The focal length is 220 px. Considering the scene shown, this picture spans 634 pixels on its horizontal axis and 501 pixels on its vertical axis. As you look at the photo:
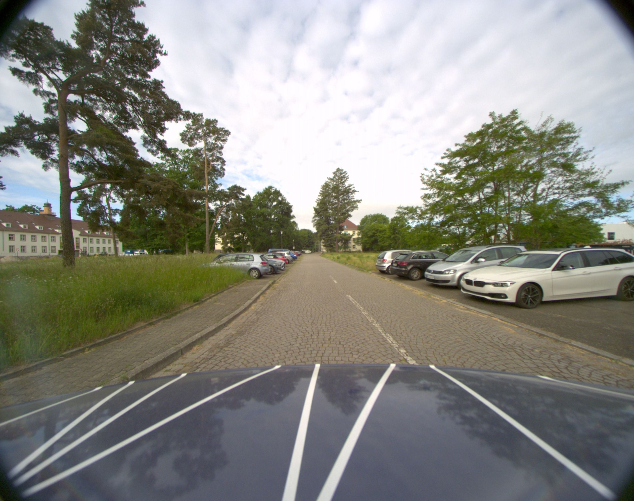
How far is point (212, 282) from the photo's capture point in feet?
27.3

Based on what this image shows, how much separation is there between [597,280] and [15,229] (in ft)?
411

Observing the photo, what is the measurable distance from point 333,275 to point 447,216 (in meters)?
8.01

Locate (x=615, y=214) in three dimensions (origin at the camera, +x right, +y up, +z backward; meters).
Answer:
(15.61, 2.04, -11.69)

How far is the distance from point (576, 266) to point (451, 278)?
3.03m

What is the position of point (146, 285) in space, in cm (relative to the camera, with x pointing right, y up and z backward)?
(-427, -80, -555)

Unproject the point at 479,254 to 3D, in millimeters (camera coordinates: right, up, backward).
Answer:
(6238, -73, -8624)

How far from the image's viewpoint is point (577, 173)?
1505cm

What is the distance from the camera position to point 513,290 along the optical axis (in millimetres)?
5563

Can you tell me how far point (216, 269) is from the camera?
9655 millimetres

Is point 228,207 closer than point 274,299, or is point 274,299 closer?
point 274,299

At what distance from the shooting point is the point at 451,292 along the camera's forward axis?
8489 millimetres

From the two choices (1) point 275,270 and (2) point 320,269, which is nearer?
(1) point 275,270

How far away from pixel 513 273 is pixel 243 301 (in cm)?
808

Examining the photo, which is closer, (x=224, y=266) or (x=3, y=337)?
(x=3, y=337)

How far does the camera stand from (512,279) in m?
5.80

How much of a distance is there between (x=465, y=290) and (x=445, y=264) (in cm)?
280

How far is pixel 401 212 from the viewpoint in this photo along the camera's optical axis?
17.3 metres

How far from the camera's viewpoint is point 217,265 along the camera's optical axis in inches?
377

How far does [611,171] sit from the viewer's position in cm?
1524

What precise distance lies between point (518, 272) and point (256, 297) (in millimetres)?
8104

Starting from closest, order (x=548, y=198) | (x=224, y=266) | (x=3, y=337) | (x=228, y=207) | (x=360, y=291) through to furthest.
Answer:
(x=3, y=337)
(x=360, y=291)
(x=224, y=266)
(x=548, y=198)
(x=228, y=207)

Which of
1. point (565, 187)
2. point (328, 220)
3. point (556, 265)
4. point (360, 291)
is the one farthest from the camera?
point (328, 220)
